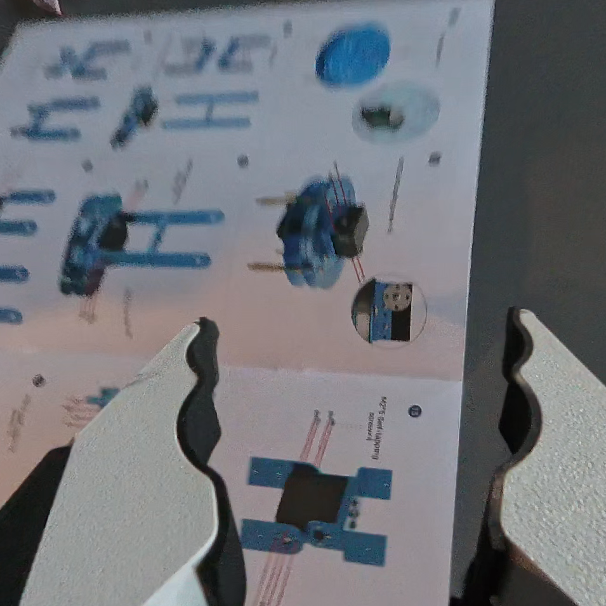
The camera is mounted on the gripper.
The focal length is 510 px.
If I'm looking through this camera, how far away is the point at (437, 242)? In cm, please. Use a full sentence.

The point at (437, 242) appears at a camera distance of 21.6 centimetres.

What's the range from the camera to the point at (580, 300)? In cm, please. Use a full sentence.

Looking through the camera, the point at (580, 300) is about 19.6 centimetres away.

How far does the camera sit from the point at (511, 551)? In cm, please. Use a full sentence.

The camera is separated from the point at (511, 551) by 6.3 centimetres.

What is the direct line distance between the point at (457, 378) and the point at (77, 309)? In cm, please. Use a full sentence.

distance from the point at (457, 378) to the point at (77, 309) is roughly 17.9 centimetres

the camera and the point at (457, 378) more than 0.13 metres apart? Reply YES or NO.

YES

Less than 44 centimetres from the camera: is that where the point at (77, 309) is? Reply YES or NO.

YES

